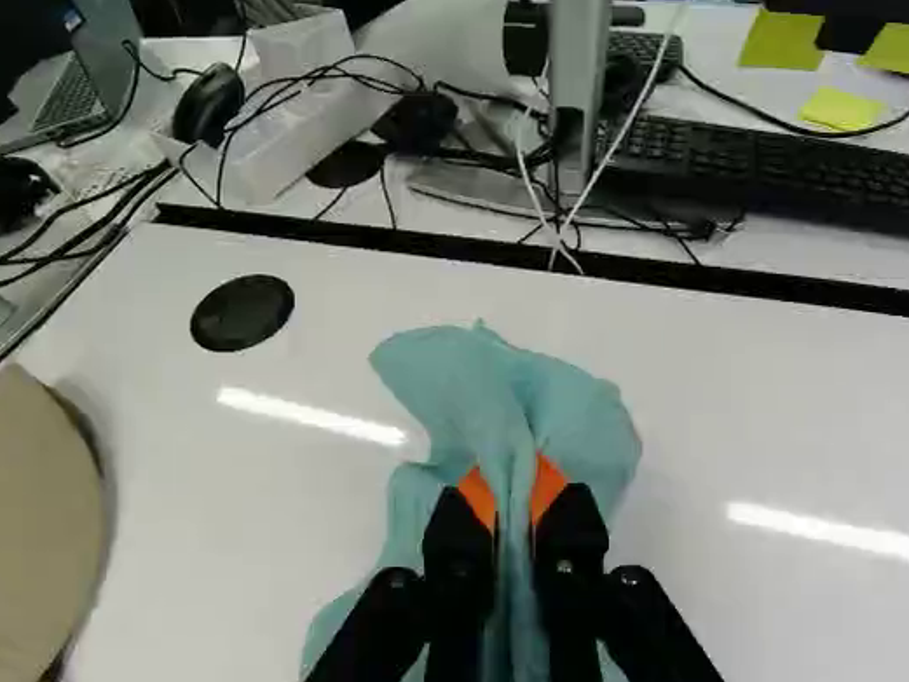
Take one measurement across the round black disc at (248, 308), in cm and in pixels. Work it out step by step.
Real span ≈ 9.2 cm
Edges: (192, 337), (291, 288)
Span in the image = √((291 - 192)² + (337 - 288)²) = 110 px
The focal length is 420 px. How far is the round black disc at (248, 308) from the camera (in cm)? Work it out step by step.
Distance from the camera = focal length · real span / span in the image = 420 · 9.2 / 110 = 35.1 cm
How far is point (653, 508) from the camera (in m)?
0.269
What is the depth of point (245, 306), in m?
0.372
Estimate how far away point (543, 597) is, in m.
0.116
